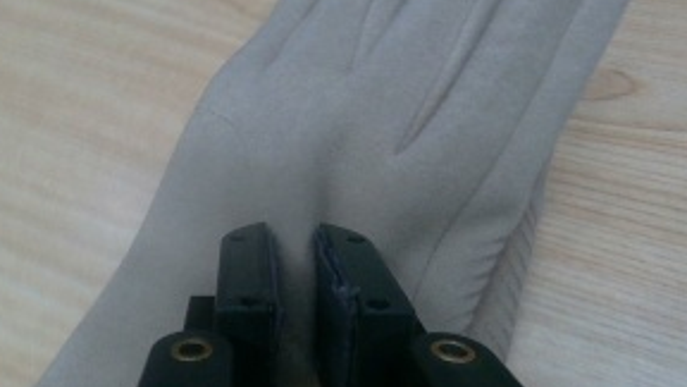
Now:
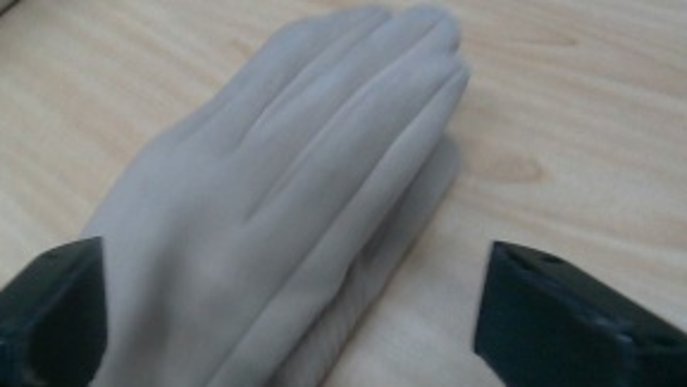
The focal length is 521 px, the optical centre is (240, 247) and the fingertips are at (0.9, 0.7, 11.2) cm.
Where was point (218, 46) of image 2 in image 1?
[193, 1]
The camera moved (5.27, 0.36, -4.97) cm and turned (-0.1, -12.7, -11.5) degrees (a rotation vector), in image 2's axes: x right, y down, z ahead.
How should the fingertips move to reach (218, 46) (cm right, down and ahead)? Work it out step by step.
In image 1: (193, 1)
Lens distortion: small
With the camera's turn undone = (193, 1) rotated by (0.1, 12.7, 11.5) degrees = (359, 3)
Parallax in x = 359 − 218 = 141 px
Pixels from centre = 359 − 240 = 119 px
Depth = (focal length × move right − pixels from centre × move ahead) / parallax = (521 × 5.27 − 119 × (-4.97)) / 141 = (2745.67 − (-591.43)) / 141 = 3337.1 / 141 = 23.7 cm
Right of the camera = (x − centre x) × depth / focal length = (218 − 240) × 23.7 / 521 = -1.0 cm
Down from the camera = (y − centre y) × depth / focal length = (46 − 247) × 23.7 / 521 = -9.1 cm
Offset = (right, down, depth) − fingertips = (-1.0, -9.1, 23.7) − (0.9, 0.7, 11.2) = (-1.9, -9.8, 12.5) cm
Would the fingertips close on that exact spot? no
